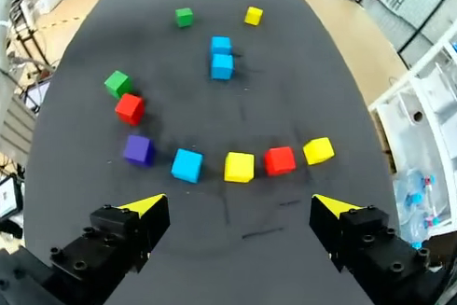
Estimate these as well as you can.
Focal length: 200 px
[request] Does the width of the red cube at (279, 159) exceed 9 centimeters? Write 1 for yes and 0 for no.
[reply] 0
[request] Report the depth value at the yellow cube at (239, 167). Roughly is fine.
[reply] Roughly 23 centimeters from the viewpoint.
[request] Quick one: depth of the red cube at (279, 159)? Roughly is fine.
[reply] Approximately 25 centimeters.
